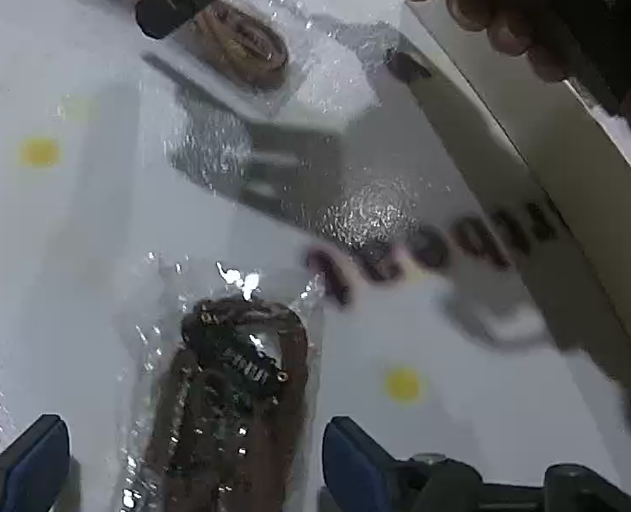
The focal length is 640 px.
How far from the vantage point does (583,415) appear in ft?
0.780

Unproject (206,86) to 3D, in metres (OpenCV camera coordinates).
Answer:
(-0.044, -0.071, 0.260)

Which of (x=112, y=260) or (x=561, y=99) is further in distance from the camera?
(x=561, y=99)

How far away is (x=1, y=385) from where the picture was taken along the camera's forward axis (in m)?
0.163

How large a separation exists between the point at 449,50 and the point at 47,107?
0.720ft

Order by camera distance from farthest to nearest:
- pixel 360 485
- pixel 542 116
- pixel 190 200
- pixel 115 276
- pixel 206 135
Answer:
pixel 542 116, pixel 206 135, pixel 190 200, pixel 115 276, pixel 360 485

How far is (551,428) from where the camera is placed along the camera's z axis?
8.99 inches

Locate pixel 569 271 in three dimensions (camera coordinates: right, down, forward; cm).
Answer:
(11.8, 0.6, 28.1)

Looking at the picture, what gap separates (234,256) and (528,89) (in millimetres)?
175

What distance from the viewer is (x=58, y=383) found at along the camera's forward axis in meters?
0.170

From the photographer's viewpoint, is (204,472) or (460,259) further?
(460,259)

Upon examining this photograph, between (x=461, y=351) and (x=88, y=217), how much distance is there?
141mm

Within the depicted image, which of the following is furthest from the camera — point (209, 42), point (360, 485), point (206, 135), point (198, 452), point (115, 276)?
point (209, 42)

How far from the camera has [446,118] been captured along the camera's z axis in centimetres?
30.8

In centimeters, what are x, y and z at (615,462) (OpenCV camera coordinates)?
(12.5, 8.0, 23.2)

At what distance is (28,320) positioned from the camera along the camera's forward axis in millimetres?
177

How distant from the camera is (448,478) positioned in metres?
0.097

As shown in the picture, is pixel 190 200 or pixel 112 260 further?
pixel 190 200

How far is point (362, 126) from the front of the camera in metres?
0.281

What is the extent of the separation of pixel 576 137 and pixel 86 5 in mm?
232

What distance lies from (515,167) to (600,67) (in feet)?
0.434

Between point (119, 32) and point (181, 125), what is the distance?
2.41 inches

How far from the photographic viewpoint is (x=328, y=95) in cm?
28.5
